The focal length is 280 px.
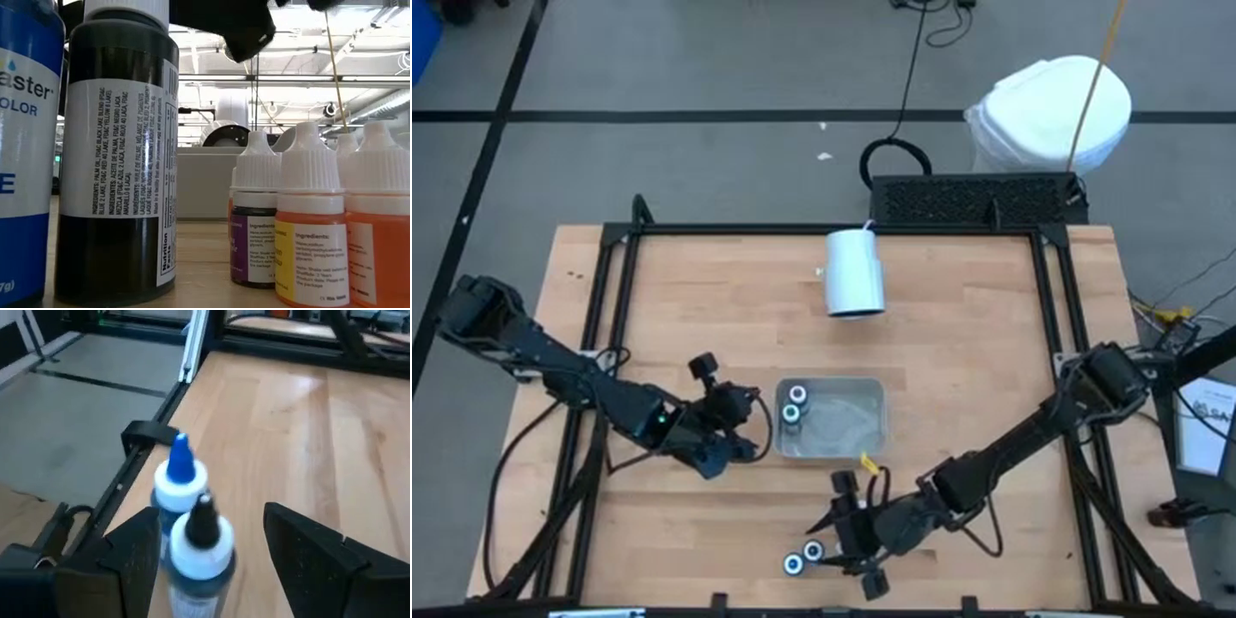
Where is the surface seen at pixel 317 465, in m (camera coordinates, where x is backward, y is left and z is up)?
(-0.288, -0.114, -0.001)

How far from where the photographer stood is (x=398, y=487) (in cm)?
27.3

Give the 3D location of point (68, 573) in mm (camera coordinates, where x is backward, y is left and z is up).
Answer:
(-38, 19, -15)

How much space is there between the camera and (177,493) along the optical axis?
0.439ft

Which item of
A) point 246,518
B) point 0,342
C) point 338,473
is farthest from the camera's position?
point 0,342

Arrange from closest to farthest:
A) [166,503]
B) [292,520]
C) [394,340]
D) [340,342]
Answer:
1. [292,520]
2. [166,503]
3. [340,342]
4. [394,340]

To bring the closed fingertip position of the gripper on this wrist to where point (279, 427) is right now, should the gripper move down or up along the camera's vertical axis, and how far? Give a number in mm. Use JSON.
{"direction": "up", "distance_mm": 61}

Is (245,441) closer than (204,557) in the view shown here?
No

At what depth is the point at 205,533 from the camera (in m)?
0.110

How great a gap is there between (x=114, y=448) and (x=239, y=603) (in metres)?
1.388

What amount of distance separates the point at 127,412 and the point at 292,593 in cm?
173.0

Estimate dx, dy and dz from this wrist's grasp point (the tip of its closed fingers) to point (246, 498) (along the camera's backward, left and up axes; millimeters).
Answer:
(-143, -33, -12)

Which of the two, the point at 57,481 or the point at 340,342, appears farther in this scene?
the point at 57,481

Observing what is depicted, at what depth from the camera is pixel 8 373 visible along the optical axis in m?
1.932

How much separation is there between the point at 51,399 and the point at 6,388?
1.293 feet

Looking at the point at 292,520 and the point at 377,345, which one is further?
the point at 377,345

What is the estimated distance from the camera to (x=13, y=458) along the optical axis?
1368 mm

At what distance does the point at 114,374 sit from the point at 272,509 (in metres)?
2.151

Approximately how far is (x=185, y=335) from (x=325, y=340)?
0.732 feet

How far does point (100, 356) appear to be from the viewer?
2225 millimetres

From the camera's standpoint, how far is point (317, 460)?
0.960 feet

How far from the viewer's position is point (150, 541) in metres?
0.083

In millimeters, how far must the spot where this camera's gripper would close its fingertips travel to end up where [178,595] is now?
53

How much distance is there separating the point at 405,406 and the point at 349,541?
384 mm

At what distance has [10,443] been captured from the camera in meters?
1.444

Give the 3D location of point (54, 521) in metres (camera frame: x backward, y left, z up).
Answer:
(-0.180, 0.101, -0.039)

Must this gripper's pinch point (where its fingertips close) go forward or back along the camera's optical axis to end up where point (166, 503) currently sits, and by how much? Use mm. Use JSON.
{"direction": "forward", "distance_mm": 29}
